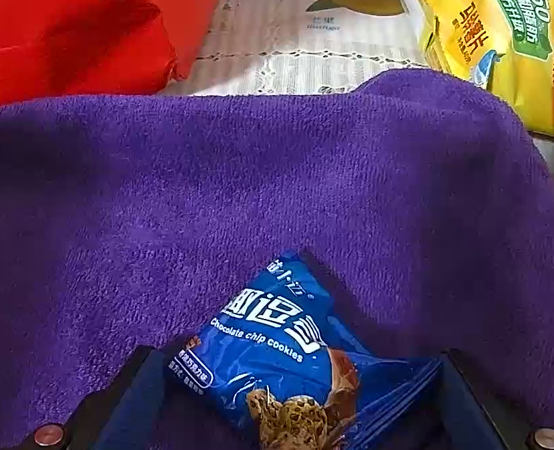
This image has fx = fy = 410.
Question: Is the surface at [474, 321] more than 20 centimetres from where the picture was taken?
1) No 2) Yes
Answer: 1

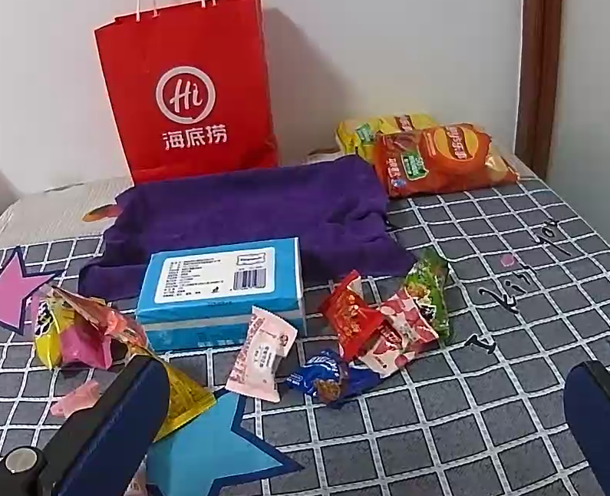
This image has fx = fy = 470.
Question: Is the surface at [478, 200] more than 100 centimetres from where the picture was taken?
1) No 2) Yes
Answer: 1

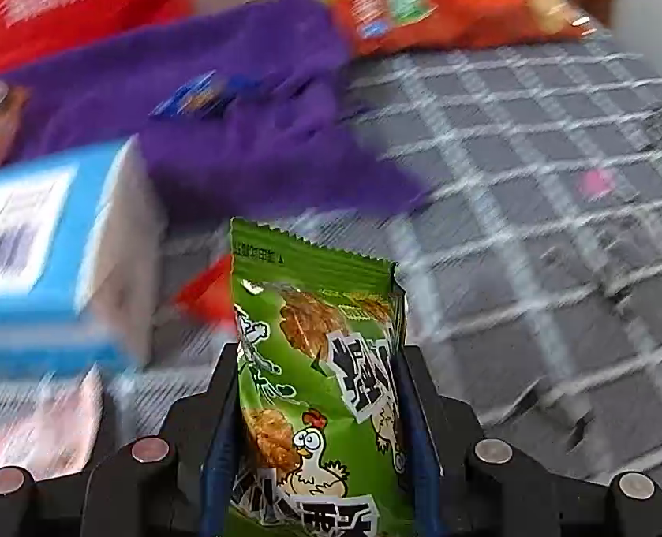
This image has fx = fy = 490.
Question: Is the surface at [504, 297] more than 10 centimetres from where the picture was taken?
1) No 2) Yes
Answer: 2

